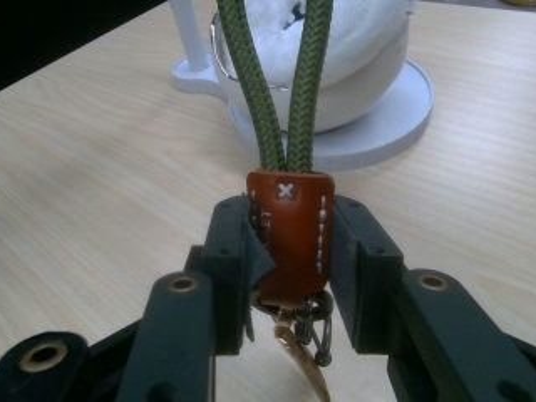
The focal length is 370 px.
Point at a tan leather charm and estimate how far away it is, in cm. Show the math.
Position in the image: (292, 196)
Endpoints: (260, 238), (328, 241)
Size in the image = sqrt((328 - 260)**2 + (241 - 238)**2) = 68 px
Physical size ~ 1.6 cm
Distance from the camera = focal length * physical size / size in the image = 370 * 1.6 / 68 = 8.7 cm
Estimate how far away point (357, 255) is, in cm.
7.2
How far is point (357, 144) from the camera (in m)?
0.26
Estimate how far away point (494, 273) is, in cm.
19.5
